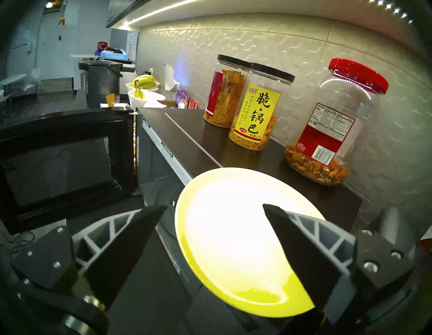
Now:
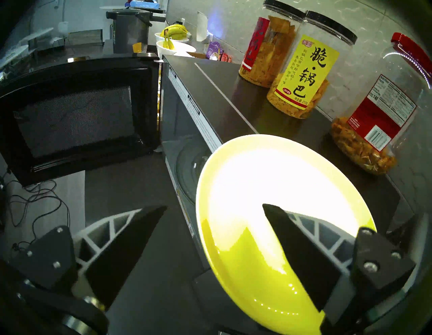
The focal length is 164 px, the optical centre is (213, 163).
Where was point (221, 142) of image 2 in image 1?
[193, 177]
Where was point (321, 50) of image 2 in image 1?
[264, 94]
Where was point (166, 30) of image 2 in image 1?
[136, 81]
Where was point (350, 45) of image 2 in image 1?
[289, 84]
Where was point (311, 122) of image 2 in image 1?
[268, 151]
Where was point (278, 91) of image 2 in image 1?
[236, 130]
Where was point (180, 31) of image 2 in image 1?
[150, 81]
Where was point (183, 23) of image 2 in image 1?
[151, 73]
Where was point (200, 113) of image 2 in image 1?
[173, 156]
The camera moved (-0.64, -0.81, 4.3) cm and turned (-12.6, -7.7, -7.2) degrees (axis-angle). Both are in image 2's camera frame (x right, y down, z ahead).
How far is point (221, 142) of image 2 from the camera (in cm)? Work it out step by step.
Same point in image 1: (193, 177)
Lens distortion: small
With the camera's turn undone = (193, 177) rotated by (12.6, 7.7, 7.2) degrees = (216, 140)
Disparity in x = 216 - 221 = -5 px, too small to triangulate
Estimated depth: about 19.7 cm
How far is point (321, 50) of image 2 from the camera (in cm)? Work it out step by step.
Same point in image 1: (264, 94)
Lens distortion: too large to triangulate
Estimated depth: about 21.0 cm
